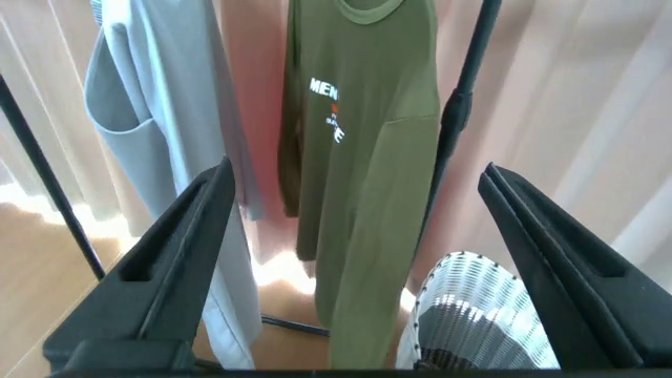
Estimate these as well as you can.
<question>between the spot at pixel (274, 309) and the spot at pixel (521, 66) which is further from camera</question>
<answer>the spot at pixel (274, 309)</answer>
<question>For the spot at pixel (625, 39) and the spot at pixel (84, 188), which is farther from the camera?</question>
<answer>the spot at pixel (84, 188)</answer>
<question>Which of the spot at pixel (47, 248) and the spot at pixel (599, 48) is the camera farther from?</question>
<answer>the spot at pixel (47, 248)</answer>
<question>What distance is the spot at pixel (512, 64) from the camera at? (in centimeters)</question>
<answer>about 65.3 cm</answer>
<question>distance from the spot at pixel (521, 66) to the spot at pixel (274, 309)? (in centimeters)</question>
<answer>about 87.7 cm</answer>
